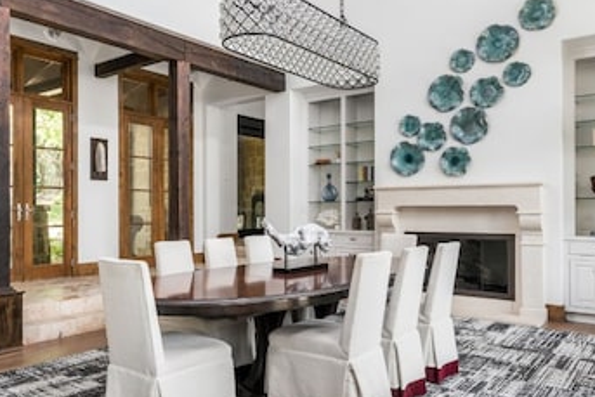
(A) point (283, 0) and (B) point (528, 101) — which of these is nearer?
(A) point (283, 0)

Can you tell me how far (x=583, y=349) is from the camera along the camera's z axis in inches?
197

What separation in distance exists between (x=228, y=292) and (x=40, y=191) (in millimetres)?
4531

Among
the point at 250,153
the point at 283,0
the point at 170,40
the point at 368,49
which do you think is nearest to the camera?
the point at 283,0

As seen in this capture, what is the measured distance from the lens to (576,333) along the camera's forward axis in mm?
5549

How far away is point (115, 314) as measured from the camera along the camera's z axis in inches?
104

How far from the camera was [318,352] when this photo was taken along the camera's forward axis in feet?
9.94

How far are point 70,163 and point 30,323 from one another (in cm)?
272

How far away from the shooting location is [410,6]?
6777 mm

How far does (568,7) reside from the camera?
5.96m

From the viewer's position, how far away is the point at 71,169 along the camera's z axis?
268 inches

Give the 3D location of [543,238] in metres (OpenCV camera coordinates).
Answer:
(2.34, 0.39, 6.04)

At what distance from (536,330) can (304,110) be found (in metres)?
3.86

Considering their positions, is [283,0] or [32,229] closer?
[283,0]

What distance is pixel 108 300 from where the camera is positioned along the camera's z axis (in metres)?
2.64

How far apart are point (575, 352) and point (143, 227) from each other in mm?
5297

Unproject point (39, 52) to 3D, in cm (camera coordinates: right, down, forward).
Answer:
(-309, -174, 647)

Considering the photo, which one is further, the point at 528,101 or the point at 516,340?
the point at 528,101

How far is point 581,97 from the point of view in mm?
6359

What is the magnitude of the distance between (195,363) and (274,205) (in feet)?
17.0

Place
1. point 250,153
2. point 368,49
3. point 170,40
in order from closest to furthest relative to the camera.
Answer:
point 368,49 → point 170,40 → point 250,153

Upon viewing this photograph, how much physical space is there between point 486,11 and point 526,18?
0.41 metres

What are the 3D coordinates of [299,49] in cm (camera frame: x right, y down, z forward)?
(-1, -105, 411)
